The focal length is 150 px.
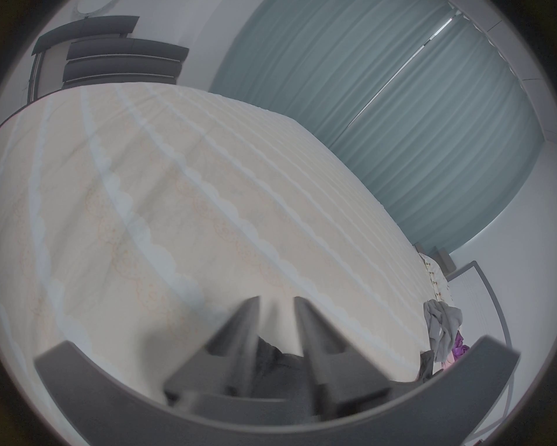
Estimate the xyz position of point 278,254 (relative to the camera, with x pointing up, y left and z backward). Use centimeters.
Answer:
(-3.2, 0.0, -15.1)

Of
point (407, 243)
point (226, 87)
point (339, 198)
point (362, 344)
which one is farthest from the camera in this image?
point (226, 87)

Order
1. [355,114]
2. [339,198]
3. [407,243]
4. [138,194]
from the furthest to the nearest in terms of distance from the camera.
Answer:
[355,114] > [407,243] > [339,198] > [138,194]

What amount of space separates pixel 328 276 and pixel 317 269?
0.020 metres

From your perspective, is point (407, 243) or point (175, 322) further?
point (407, 243)

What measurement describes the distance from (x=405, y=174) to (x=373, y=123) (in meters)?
0.507

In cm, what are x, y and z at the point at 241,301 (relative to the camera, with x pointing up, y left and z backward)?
(-5.9, 2.8, -10.3)

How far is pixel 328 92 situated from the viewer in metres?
0.999

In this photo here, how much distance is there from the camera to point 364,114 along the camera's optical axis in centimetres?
96.8

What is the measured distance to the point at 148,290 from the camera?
0.233ft

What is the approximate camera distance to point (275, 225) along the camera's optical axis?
17.3cm

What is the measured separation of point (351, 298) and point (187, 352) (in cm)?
18.6

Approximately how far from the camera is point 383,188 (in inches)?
46.08

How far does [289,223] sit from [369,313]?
0.174 metres

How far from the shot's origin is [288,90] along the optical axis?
112.0 centimetres

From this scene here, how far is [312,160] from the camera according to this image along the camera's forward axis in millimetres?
462

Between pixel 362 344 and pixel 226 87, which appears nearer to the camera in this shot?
pixel 362 344

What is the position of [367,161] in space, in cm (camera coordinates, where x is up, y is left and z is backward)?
(52.6, -76.7, -114.0)

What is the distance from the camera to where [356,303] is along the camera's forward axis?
171mm

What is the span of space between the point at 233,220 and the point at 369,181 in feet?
4.641

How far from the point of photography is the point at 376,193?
122.2cm

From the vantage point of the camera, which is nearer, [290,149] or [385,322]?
[385,322]

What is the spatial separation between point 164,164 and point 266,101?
1603 mm
